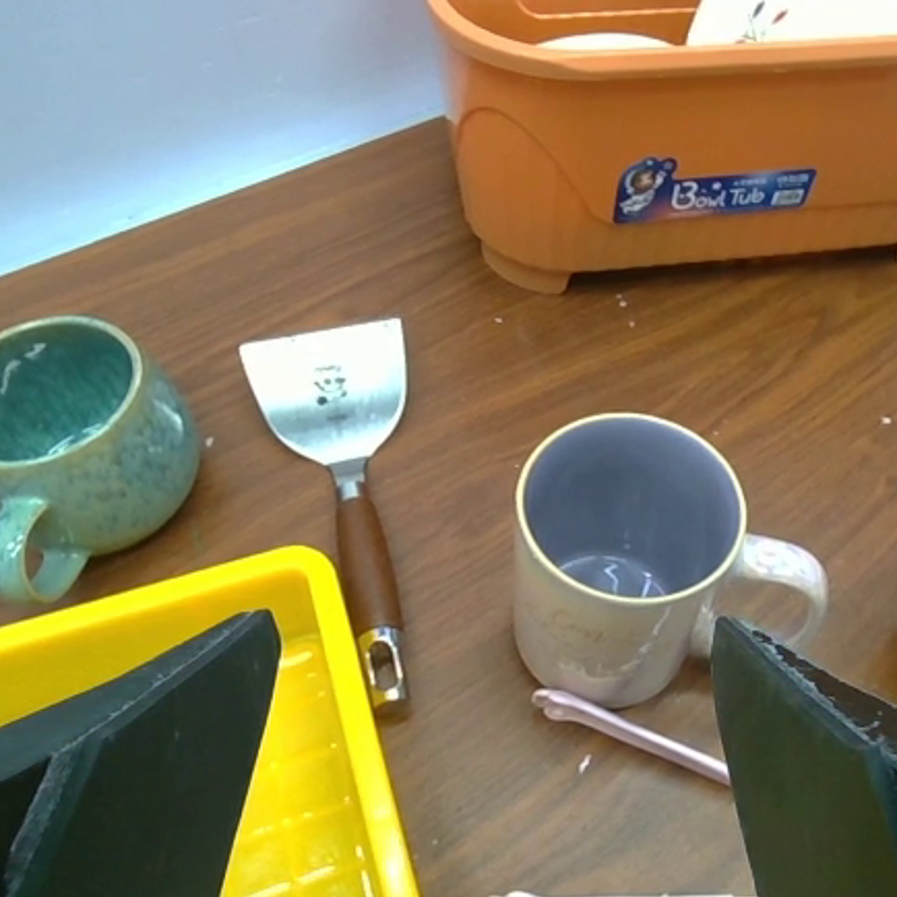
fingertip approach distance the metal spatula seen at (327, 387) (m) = 0.270
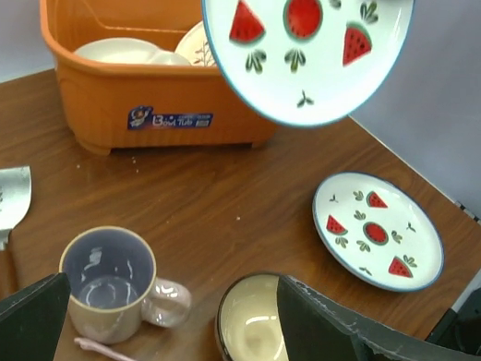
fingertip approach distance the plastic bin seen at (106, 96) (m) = 0.327
